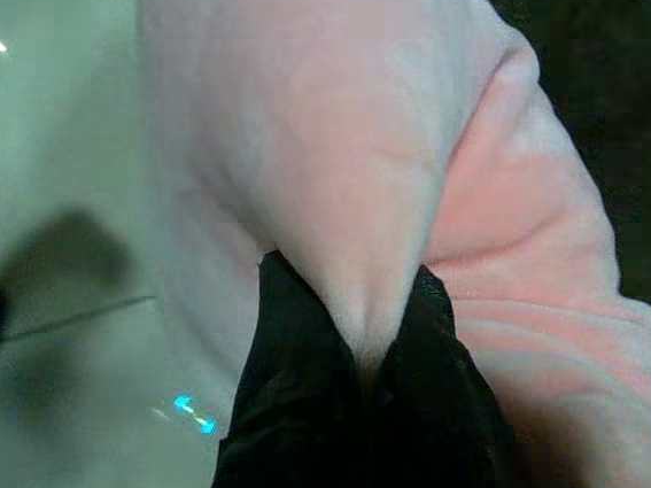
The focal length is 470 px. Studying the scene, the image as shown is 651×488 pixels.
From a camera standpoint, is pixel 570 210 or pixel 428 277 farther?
pixel 570 210

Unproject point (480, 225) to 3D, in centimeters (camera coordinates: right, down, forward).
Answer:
(3.8, -0.4, 11.7)

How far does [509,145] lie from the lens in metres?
0.121

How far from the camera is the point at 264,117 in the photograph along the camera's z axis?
7.7 cm

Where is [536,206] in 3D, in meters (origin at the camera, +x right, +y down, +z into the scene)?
(0.054, -0.010, 0.120)

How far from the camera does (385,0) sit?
7.8 centimetres

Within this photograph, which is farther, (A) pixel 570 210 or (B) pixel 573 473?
(A) pixel 570 210

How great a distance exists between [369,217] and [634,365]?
2.92 inches

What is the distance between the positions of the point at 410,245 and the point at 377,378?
18mm

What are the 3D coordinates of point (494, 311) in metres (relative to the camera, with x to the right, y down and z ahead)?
(0.040, 0.016, 0.112)

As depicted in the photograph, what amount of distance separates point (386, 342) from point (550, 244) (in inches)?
3.01

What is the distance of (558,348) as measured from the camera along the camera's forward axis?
0.335ft

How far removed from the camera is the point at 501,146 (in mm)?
120

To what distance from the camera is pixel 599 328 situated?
4.29 inches

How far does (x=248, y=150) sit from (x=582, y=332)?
85mm

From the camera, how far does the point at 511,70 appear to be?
12.4 cm

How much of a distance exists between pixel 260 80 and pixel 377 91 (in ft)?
0.070

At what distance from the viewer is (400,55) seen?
0.074m

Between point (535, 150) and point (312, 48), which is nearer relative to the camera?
point (312, 48)

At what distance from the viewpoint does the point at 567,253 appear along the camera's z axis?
12.0cm
